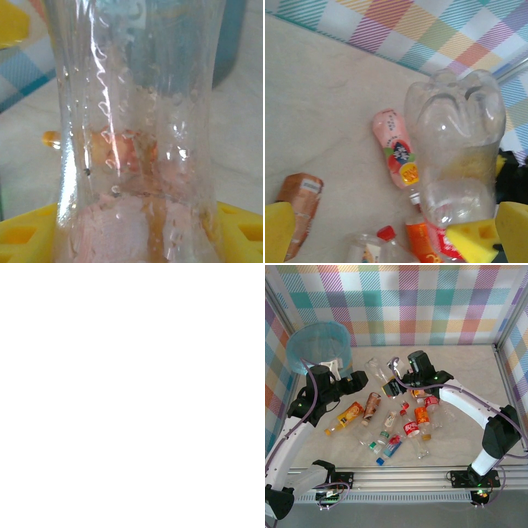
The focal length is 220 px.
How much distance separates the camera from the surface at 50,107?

515mm or so.

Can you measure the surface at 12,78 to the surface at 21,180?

Somewhere around 309mm.

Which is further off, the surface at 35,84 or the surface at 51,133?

Farther: the surface at 35,84

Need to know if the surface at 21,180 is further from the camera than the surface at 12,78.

nope

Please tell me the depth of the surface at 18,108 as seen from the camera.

554mm or so.

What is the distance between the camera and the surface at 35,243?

Its depth is about 62mm.

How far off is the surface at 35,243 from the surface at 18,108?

They're about 566mm apart.

